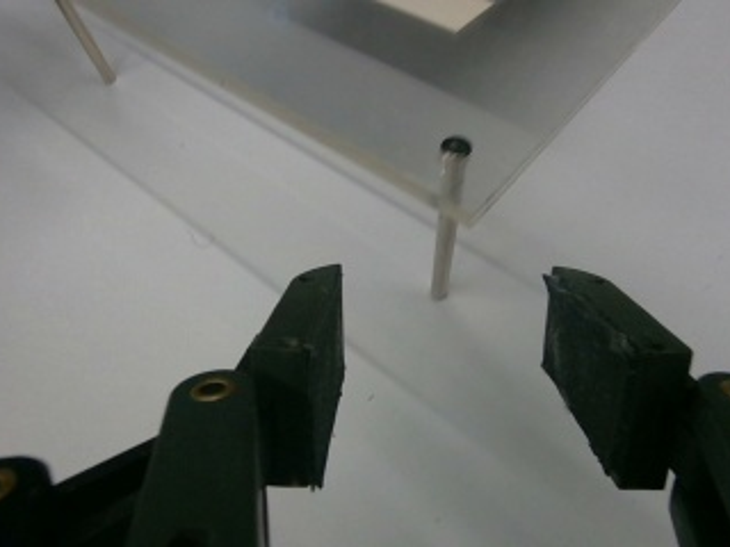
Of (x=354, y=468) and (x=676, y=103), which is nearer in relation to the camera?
(x=354, y=468)

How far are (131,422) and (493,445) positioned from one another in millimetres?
123

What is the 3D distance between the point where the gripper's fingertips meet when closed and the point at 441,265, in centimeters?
5.7

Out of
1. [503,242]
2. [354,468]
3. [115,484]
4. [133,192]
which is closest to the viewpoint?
[115,484]

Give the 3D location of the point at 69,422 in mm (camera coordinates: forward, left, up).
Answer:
(182, 103, -53)

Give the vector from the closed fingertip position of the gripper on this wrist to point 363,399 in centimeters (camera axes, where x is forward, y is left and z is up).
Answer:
(5.3, 1.8, -3.5)

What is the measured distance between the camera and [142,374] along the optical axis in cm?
18.5

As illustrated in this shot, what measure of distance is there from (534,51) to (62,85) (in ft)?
0.790

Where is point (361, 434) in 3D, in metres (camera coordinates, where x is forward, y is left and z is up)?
(0.160, 0.001, -0.052)

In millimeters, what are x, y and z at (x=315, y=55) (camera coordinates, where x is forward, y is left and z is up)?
(244, 23, 107)

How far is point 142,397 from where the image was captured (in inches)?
7.11

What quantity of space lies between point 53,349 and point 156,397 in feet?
0.165

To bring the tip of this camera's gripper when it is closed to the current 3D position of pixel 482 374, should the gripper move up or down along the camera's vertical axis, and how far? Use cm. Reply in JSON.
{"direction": "down", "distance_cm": 2.7}

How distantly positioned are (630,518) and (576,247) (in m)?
0.088

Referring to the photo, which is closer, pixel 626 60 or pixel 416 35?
pixel 626 60

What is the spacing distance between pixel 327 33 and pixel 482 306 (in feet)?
0.542

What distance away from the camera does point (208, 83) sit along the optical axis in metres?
0.250

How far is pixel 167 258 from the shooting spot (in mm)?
206

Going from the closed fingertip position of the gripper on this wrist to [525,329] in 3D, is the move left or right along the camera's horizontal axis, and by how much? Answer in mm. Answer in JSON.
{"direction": "right", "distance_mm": 37}

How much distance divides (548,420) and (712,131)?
0.134 meters

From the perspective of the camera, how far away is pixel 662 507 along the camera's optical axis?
5.26 inches

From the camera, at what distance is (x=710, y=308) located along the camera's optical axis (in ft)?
0.508

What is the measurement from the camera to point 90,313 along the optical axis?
0.660ft

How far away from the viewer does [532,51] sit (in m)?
0.220

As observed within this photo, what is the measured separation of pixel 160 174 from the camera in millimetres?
228

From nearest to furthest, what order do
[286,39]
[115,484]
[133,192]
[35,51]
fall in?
1. [115,484]
2. [133,192]
3. [286,39]
4. [35,51]

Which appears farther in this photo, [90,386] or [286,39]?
[286,39]
